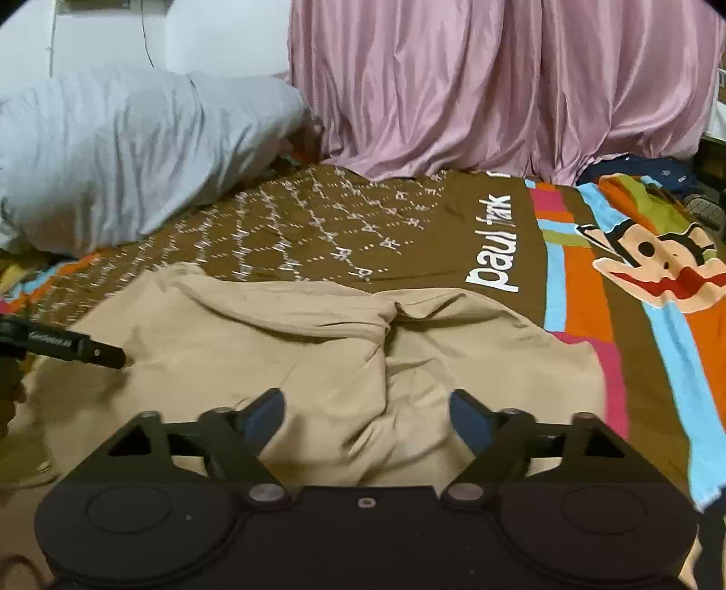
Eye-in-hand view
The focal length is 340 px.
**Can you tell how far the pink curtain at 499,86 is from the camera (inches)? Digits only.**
34.1

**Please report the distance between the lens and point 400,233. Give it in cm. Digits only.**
55.0

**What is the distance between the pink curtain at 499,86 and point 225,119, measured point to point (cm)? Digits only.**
85.3

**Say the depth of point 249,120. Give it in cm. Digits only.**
75.9

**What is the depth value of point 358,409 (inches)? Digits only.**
8.1

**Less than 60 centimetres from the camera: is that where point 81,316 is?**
yes

